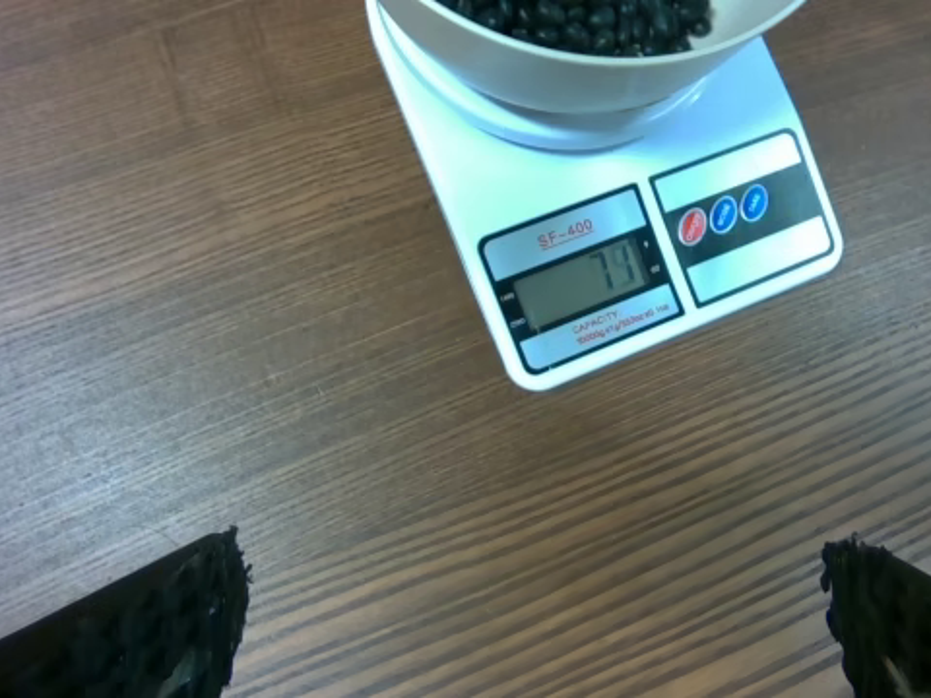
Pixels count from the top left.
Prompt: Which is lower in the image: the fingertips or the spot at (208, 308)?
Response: The fingertips are lower in the image.

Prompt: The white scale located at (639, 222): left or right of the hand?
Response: From what I can see, right.

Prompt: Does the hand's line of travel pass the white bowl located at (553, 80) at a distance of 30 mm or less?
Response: No

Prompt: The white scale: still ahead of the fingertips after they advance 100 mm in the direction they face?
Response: Yes

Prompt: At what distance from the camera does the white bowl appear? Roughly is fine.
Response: Estimated at 176 mm.

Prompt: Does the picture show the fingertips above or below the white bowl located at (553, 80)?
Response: In the picture, the fingertips are below the white bowl located at (553, 80).

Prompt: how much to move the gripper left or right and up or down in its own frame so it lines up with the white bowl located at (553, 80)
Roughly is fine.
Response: The gripper should go 1 mm to the right and 63 mm up.

